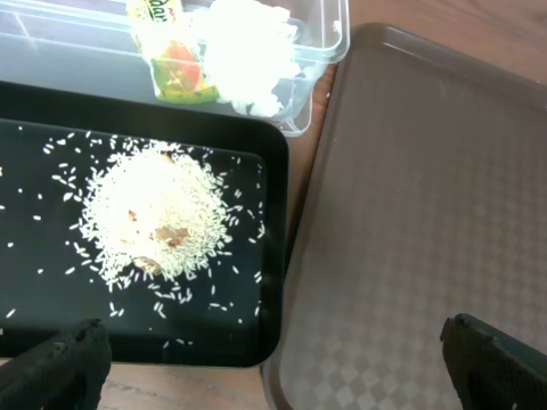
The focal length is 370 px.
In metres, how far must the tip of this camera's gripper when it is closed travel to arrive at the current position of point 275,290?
0.199

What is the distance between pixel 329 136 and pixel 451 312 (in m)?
0.194

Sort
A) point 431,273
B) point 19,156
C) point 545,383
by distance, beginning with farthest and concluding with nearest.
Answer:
point 431,273, point 19,156, point 545,383

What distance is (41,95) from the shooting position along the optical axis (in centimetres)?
28.1

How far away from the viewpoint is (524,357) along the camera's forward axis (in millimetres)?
69

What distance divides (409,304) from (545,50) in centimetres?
40.1

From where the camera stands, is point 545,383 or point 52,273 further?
point 52,273

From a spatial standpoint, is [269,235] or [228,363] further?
[269,235]

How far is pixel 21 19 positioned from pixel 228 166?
0.577 feet

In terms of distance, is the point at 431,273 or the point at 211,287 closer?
the point at 211,287

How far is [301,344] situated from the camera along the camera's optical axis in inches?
11.35

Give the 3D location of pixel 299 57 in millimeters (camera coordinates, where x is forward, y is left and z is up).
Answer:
(258, -18, 103)

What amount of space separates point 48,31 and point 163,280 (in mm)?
192

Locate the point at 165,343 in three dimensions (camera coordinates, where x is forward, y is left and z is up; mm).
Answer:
(270, 79, -101)

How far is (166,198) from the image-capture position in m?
0.301

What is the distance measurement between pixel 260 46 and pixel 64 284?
0.723 feet

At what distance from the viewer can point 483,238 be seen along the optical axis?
14.00 inches

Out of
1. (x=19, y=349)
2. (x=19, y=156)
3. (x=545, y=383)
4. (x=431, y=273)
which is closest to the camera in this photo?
(x=545, y=383)

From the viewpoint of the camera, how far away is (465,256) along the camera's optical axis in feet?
1.131

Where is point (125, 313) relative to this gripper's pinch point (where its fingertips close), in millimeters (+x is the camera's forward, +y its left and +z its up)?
(175, 108, -46)

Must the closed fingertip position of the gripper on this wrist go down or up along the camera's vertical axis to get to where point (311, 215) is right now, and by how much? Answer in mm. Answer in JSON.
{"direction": "up", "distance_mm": 25}

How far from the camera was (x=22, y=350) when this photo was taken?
9.83 inches

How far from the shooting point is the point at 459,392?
8.9cm

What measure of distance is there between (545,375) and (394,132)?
338mm

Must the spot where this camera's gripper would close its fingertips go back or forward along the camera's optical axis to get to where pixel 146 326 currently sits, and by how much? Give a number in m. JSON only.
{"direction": "forward", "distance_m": 0.175}

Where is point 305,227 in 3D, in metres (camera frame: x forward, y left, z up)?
(0.319, -0.028, -0.019)

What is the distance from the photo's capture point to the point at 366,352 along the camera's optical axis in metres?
0.296
